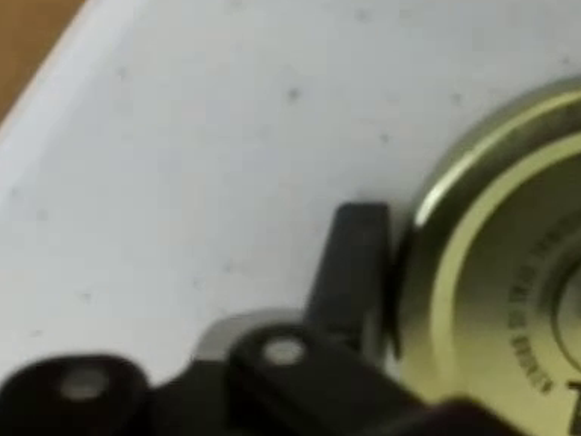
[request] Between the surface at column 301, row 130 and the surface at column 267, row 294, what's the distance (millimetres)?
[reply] It comes to 25 mm.
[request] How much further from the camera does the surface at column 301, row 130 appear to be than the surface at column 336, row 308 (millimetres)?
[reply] 28 mm behind.
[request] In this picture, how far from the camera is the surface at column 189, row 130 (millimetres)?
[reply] It's about 158 mm away.
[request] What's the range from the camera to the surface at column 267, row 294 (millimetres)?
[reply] Around 164 mm.
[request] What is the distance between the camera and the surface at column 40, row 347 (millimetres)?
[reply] It's roughly 171 mm from the lens.
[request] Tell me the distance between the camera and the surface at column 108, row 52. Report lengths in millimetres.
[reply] It's 157 mm away.
